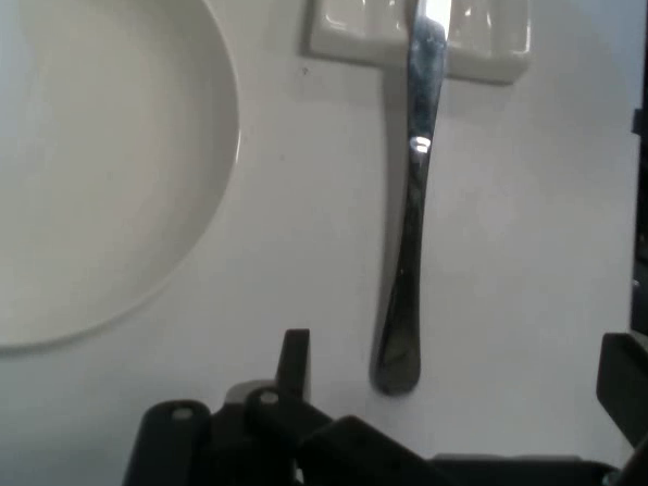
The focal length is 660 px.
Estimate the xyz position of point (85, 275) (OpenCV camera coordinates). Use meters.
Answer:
(-0.095, 0.013, 0.265)

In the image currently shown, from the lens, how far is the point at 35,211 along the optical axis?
0.880ft

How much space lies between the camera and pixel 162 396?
272mm

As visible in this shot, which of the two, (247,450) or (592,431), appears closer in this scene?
(247,450)

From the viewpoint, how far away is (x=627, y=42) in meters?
0.322

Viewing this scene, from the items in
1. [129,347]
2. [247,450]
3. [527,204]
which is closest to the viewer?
[247,450]

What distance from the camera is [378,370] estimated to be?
28.4cm

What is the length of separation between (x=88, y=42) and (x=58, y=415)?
0.507ft

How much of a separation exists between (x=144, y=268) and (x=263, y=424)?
0.155 m

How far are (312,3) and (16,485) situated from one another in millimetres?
239

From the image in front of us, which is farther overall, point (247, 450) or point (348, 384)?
point (348, 384)

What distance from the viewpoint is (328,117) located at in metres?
0.296

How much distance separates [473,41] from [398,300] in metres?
0.120

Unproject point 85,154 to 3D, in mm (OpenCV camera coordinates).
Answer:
(-98, -36, 274)

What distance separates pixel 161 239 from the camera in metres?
0.267

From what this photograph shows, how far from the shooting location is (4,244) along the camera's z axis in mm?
265

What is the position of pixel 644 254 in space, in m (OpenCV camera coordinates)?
(0.150, 0.006, 0.310)

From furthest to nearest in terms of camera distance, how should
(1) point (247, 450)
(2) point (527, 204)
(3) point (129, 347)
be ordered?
(2) point (527, 204) > (3) point (129, 347) > (1) point (247, 450)

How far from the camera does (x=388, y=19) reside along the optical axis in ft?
0.952

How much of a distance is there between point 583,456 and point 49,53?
0.949 feet

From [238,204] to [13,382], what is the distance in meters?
0.114

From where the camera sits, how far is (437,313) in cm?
29.2

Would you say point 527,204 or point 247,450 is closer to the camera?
point 247,450
